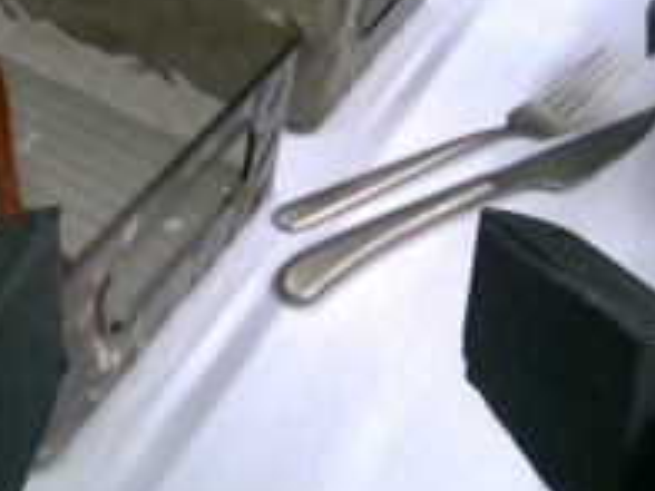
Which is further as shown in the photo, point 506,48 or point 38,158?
point 506,48

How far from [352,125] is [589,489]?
269 mm

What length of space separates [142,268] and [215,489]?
7.0 centimetres

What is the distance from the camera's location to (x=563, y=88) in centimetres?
37.4

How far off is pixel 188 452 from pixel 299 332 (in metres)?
0.06

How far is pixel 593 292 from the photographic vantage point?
0.266 feet

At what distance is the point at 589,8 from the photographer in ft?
1.41

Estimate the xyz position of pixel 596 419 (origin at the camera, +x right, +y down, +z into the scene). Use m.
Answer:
(0.026, 0.017, 0.079)

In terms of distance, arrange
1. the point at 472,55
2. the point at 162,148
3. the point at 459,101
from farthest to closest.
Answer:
the point at 472,55 → the point at 459,101 → the point at 162,148

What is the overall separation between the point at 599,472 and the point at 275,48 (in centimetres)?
20.1

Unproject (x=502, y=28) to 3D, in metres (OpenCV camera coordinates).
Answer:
(0.092, -0.117, 0.404)

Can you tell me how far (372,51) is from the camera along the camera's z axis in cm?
35.7

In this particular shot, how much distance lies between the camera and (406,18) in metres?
0.39

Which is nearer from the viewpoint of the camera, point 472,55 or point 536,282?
point 536,282

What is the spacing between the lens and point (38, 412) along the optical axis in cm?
8.5

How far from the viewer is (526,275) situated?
0.09 m

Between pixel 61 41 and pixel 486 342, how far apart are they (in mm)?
264

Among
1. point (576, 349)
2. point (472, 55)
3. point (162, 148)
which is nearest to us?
point (576, 349)

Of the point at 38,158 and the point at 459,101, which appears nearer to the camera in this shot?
the point at 38,158

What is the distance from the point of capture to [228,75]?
0.890ft

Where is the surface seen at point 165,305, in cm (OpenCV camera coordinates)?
(-5.4, 2.0, 23.8)

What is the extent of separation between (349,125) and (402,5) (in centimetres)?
7.8

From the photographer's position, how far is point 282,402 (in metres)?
0.24
